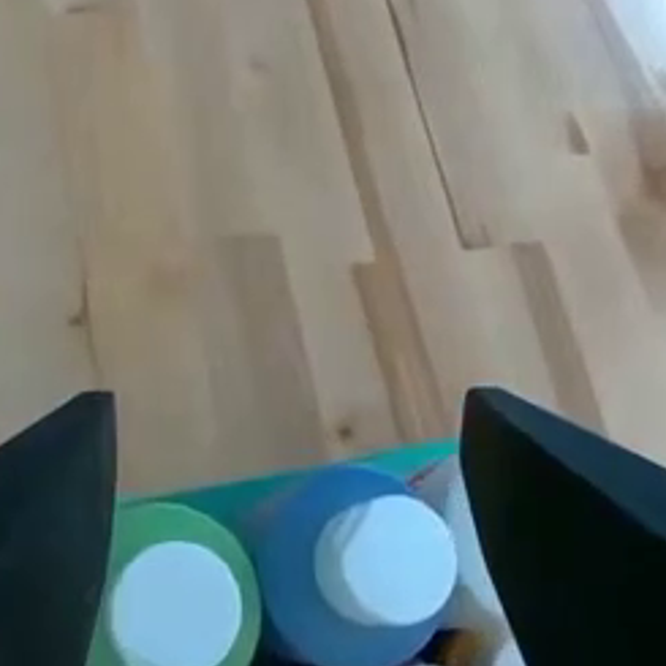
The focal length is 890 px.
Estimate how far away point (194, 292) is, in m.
0.381
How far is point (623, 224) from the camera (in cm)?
43.8
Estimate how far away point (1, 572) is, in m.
0.065
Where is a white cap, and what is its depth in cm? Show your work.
Location: (384, 545)
Endpoints: (316, 561), (455, 561)
Size in the image = 455 - 316 = 139 px
True size ≈ 3.0 cm
Distance from the camera = focal length · true size / size in the image = 890 · 3.0 / 139 = 19.2 cm
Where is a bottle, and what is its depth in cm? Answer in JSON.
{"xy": [180, 607], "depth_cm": 17.8}
